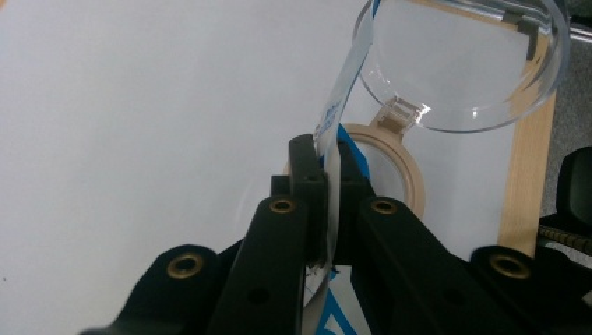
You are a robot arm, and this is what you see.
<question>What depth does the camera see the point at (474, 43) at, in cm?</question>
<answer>29.8 cm or so.</answer>
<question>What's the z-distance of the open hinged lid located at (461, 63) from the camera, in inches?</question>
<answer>About 11.5 in.</answer>
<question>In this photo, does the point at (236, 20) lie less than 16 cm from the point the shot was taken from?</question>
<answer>no</answer>
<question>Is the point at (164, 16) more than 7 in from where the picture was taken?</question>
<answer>yes</answer>
